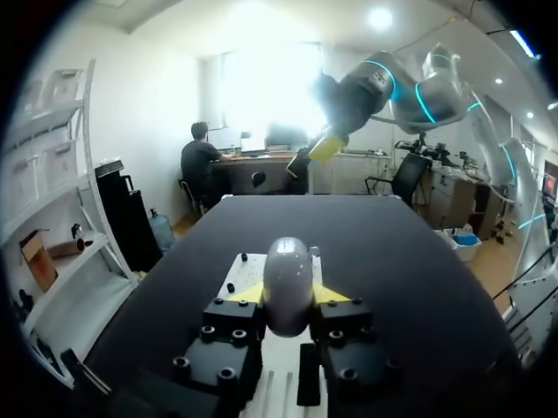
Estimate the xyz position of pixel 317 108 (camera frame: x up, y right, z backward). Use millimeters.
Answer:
(162, 59, -263)

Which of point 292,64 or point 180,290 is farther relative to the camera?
point 292,64

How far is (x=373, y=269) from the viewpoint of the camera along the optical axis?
287 millimetres

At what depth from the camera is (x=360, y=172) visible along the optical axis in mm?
2160

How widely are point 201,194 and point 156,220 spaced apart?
63.2 cm

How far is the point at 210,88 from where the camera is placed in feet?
8.321

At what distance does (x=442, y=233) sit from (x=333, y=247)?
137.0 cm

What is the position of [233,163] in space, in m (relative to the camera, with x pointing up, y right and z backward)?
(0.533, -0.534, -2.115)

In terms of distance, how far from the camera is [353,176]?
2.201m

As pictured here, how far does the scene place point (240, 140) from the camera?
2.449m

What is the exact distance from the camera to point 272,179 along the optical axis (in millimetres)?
2252

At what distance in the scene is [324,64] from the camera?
2.126m

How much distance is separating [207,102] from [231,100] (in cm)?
43.0

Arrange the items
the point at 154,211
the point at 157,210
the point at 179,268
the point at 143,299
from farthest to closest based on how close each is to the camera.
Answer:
the point at 157,210 → the point at 154,211 → the point at 179,268 → the point at 143,299

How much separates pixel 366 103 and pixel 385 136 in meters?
2.755

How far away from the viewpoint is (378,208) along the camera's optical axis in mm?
534

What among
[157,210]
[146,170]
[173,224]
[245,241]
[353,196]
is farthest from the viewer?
[173,224]

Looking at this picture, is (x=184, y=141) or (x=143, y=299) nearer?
(x=143, y=299)

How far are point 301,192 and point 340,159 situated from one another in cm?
63.7

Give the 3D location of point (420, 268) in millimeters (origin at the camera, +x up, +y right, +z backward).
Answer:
(-111, 266, -263)

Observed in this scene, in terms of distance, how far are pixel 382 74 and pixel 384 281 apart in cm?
37.0

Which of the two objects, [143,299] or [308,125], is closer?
[143,299]

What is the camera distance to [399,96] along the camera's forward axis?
26.5cm
